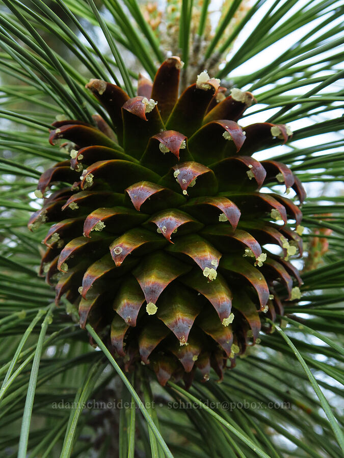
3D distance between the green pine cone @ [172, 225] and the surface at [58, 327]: 0.056 m
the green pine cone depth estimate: 0.120 m
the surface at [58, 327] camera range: 0.159 m
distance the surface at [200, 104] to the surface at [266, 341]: 0.063 m
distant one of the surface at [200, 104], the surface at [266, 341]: the surface at [266, 341]
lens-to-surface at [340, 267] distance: 0.142 m
